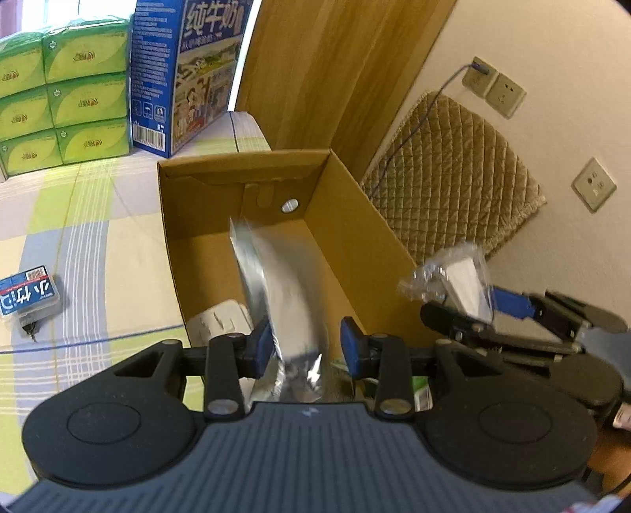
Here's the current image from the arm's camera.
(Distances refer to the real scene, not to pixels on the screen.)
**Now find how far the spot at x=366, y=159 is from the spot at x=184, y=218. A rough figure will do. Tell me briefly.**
Best guess: 746 millimetres.

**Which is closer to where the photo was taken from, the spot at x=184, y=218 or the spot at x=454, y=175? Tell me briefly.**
The spot at x=184, y=218 is in front.

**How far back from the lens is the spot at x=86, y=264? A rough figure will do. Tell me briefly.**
That's 293 millimetres.

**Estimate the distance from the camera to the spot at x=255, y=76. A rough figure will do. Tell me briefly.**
It's roughly 537 millimetres from the lens.

